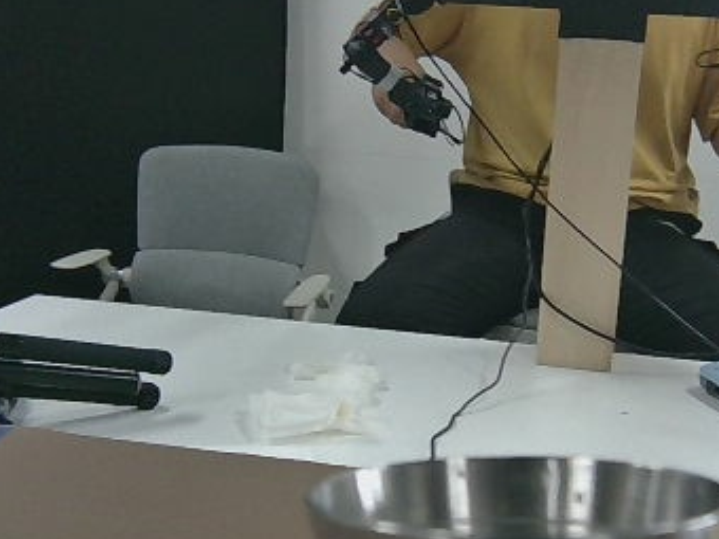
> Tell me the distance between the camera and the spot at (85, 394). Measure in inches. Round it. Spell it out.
thirty-eight inches
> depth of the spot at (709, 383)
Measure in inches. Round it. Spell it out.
forty-four inches
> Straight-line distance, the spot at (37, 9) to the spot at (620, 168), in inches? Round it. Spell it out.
seventy inches
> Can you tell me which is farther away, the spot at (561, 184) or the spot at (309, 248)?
the spot at (309, 248)
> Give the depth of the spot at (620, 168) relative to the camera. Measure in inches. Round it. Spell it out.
forty-five inches
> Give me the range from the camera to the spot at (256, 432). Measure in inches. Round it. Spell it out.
thirty-eight inches
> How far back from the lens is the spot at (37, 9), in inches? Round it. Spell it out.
ninety-seven inches
